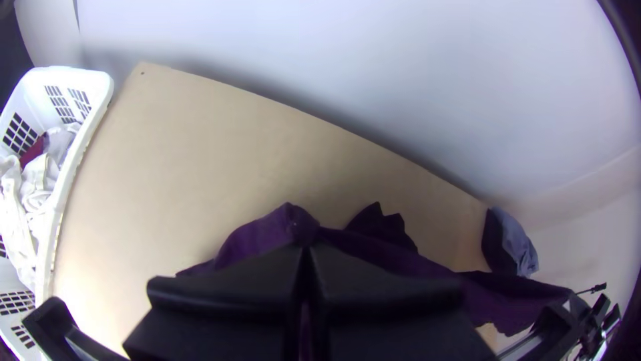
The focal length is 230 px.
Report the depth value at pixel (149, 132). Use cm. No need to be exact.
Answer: Depth: 28 cm.
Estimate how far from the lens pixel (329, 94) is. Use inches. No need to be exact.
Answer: Roughly 19 in.
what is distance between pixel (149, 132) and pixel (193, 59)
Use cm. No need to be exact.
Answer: Just about 26 cm.
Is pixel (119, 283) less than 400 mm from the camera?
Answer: yes
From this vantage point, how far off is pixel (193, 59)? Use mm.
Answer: Roughly 426 mm.
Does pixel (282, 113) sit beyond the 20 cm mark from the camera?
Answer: yes
